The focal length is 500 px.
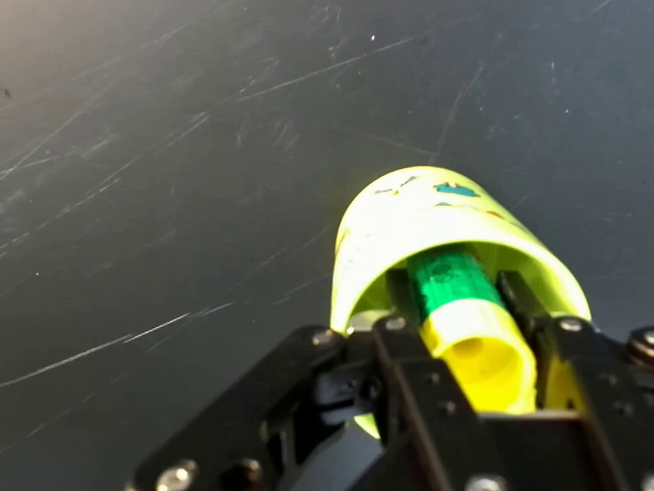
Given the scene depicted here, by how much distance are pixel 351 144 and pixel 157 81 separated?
0.089 meters

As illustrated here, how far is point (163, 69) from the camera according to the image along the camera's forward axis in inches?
8.82

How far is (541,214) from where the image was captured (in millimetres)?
241

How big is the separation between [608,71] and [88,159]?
24.0cm

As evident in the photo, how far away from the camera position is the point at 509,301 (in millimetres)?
148

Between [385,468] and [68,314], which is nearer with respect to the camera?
[385,468]

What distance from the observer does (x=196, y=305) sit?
0.265 meters

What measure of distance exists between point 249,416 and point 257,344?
18.1 centimetres

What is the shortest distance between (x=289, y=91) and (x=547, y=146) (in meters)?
0.123

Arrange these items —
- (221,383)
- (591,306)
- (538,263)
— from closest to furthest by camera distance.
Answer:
(538,263), (591,306), (221,383)

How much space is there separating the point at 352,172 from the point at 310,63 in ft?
0.170

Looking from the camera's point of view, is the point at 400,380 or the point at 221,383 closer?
the point at 400,380

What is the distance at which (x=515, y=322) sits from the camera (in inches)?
5.58

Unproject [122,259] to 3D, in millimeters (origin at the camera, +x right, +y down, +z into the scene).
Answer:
(-101, 7, 257)

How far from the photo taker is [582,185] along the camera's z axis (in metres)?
0.235

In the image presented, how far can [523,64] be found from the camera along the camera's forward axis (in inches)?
8.54

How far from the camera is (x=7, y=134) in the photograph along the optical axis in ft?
0.778

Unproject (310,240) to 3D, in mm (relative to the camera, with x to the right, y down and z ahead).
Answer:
(-8, -3, 250)

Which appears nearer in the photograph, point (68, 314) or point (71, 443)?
point (68, 314)

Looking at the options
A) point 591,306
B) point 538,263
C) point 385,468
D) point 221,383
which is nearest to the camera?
point 385,468

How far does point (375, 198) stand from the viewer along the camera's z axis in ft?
0.696

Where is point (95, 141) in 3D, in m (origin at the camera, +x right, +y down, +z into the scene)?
(-0.105, -0.047, 0.236)

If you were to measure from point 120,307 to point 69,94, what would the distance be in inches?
4.16
